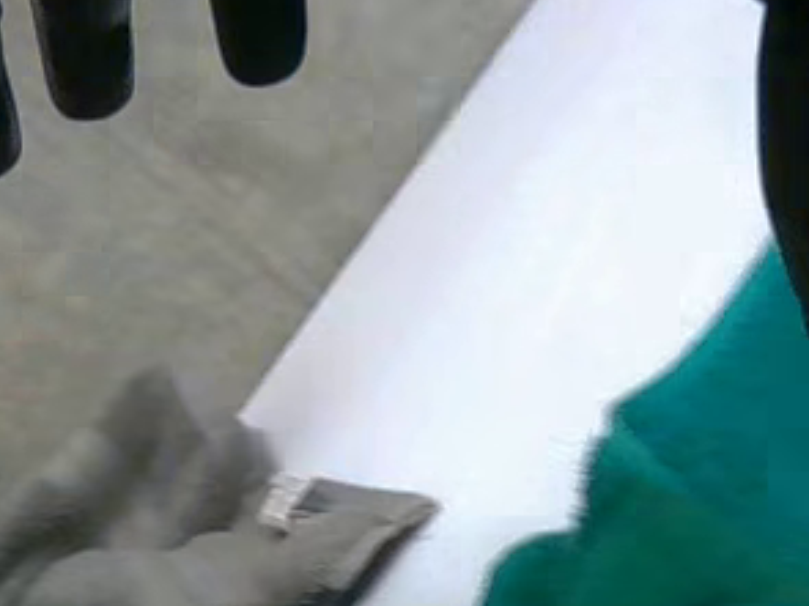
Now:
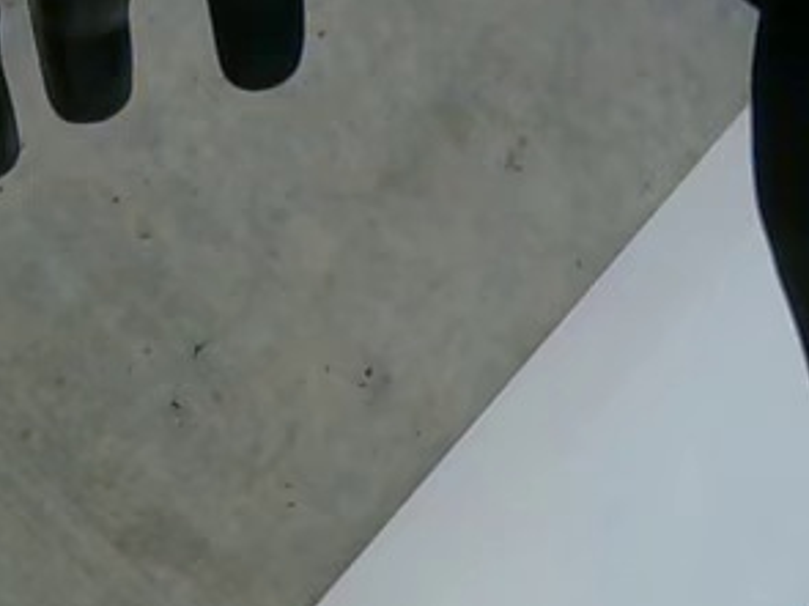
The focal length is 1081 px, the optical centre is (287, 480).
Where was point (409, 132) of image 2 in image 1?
out of view
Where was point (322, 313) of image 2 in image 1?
out of view
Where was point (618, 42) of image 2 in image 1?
out of view
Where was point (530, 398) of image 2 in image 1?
out of view
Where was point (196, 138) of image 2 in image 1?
out of view
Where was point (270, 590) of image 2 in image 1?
[342, 195]
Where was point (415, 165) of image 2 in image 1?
out of view
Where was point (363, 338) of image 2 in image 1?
out of view
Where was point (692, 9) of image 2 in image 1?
out of view
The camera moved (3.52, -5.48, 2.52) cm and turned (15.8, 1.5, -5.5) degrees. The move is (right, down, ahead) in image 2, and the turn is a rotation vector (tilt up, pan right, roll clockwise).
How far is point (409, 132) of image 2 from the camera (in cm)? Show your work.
Match in image 1: out of view, so can't triangulate
Depth ≈ 75.2 cm
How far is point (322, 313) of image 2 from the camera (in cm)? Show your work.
Match in image 1: out of view, so can't triangulate
Depth ≈ 71.4 cm
